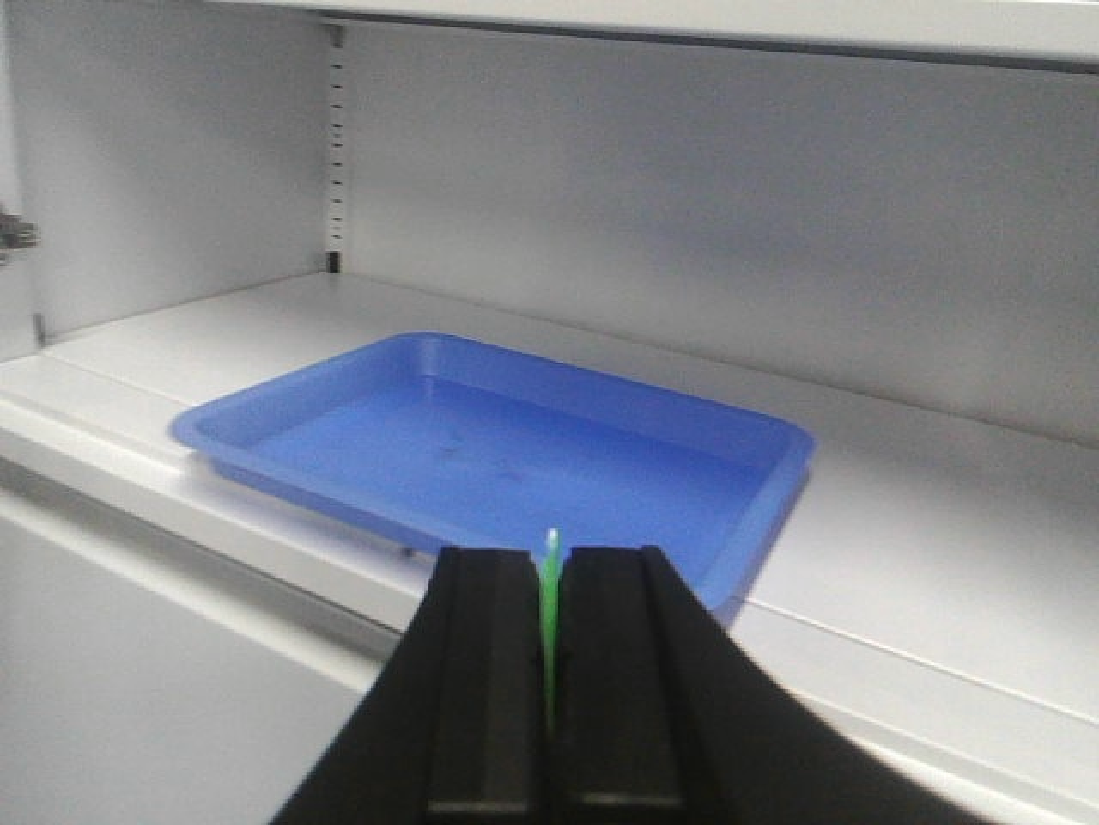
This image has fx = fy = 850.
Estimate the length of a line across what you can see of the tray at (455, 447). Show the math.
Actual size ~ 33.1 cm
Opposite edges: (237, 392), (776, 529)
Size in pixels = sqrt((776 - 237)**2 + (529 - 392)**2) = 556 px
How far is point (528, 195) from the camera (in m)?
0.82
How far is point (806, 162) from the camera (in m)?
0.69
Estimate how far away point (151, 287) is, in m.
0.76
